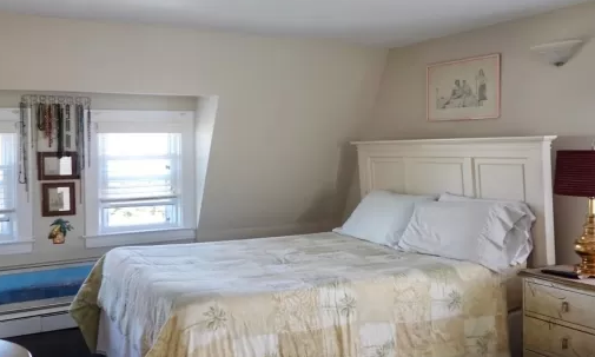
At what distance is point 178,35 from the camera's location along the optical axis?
411cm

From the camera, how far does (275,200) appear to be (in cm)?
537

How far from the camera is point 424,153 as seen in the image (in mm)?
4442

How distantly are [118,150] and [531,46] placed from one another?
10.5 ft

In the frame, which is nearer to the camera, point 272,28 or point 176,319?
point 176,319

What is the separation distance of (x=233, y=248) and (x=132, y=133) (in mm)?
1519

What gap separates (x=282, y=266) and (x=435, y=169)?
5.10 ft

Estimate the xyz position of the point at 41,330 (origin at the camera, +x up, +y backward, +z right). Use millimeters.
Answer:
(-1145, -4454, -1929)

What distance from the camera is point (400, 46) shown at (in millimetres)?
4835

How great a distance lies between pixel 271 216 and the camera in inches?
215

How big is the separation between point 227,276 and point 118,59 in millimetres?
1827

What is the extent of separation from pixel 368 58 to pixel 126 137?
6.87ft

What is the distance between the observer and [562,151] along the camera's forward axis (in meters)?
3.22

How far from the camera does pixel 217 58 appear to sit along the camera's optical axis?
4.31 metres

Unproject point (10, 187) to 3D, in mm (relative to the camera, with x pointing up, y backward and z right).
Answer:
(-70, -4411, -2161)

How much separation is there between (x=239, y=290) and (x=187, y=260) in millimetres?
824

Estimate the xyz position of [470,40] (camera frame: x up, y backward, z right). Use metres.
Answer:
(0.99, -4.27, 1.24)

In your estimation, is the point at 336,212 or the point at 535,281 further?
the point at 336,212

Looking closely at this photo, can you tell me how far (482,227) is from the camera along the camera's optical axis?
3608mm

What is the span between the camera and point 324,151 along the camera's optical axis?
527 centimetres

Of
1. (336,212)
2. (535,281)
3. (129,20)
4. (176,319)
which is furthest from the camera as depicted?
(336,212)

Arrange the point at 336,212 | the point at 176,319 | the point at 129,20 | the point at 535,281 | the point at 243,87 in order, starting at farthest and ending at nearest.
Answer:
1. the point at 336,212
2. the point at 243,87
3. the point at 129,20
4. the point at 535,281
5. the point at 176,319

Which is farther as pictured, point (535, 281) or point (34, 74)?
point (34, 74)
